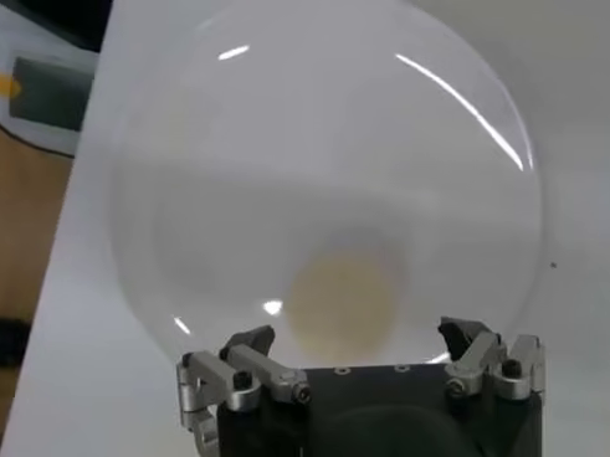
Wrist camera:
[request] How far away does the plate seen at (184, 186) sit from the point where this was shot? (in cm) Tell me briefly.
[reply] The distance between the lens and the plate seen at (184, 186) is 31.2 centimetres.
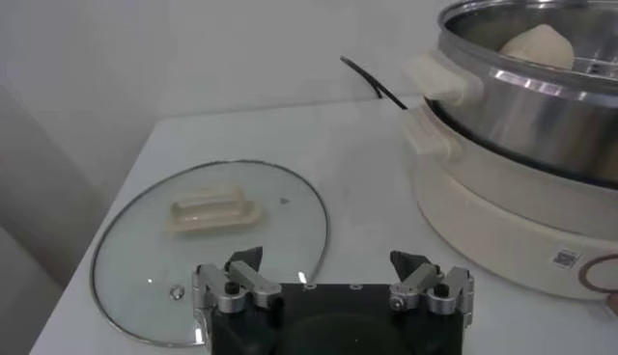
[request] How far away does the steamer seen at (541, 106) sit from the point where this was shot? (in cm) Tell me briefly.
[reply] The distance between the lens and the steamer seen at (541, 106) is 24.1 centimetres.
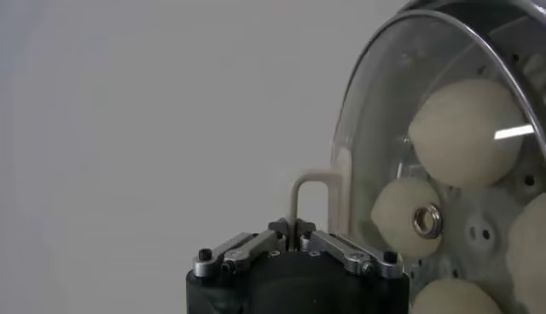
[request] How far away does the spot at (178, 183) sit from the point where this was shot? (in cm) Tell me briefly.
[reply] The distance between the lens and the spot at (178, 183) is 50.9 centimetres.
